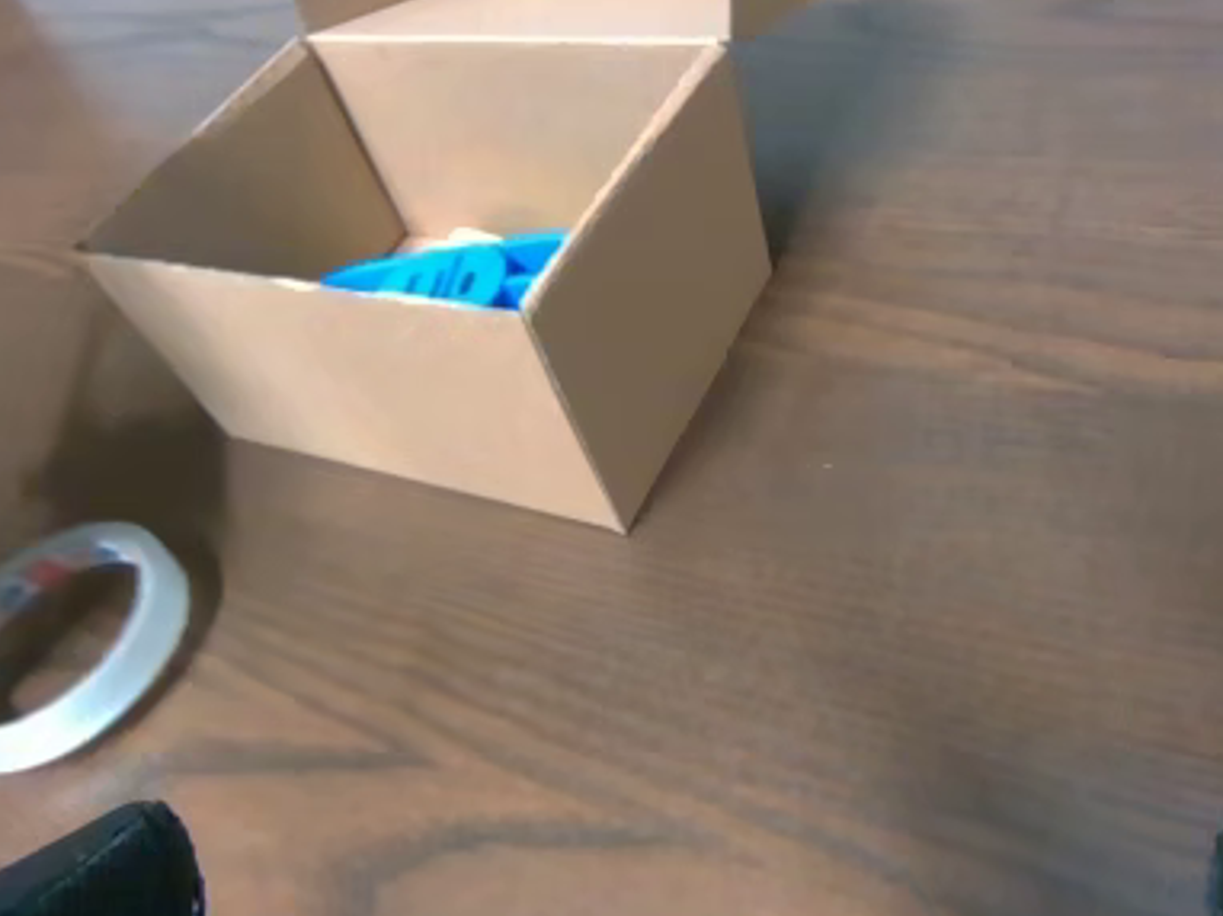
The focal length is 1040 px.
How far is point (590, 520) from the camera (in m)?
0.352
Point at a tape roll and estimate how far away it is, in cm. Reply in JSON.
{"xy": [11, 747], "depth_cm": 33.0}
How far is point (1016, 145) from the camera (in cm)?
43.2
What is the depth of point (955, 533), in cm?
32.0
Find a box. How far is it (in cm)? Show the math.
Location: (501, 94)
Opposite edges: (227, 105), (764, 238)
Size in the image = sqrt((764 - 227)**2 + (238 - 105)**2) = 553 px
Physical size ~ 21.2 cm
Depth = focal length * physical size / size in the image = 1040 * 21.2 / 553 = 39.9 cm
